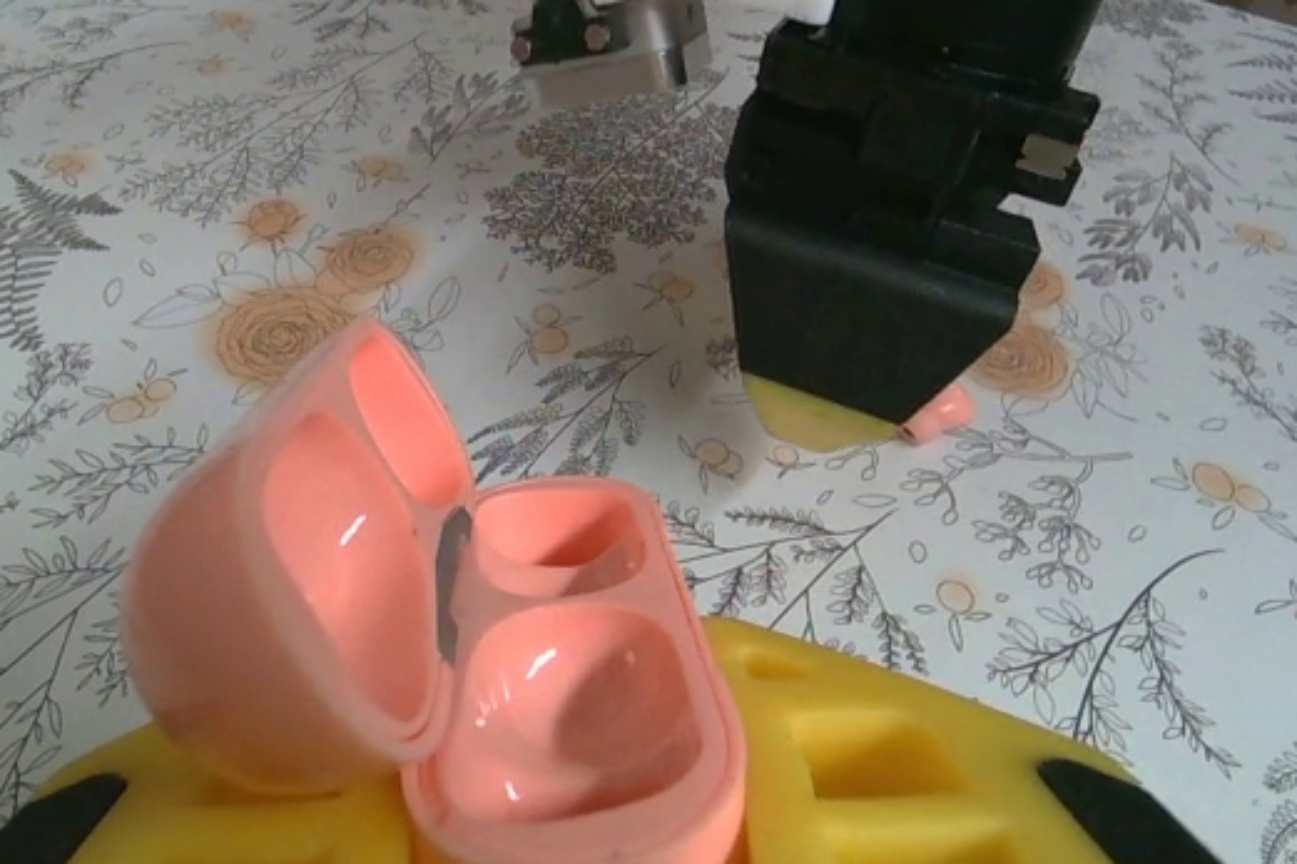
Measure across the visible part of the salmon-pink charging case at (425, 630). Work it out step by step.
Actual span: about 4.1 cm
Opposite edges: (187, 478), (741, 832)
Span in pixels = sqrt((741 - 187)^2 + (832 - 478)^2) = 657 px
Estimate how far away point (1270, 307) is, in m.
0.328
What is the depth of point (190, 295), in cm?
29.6
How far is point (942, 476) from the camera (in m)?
0.263
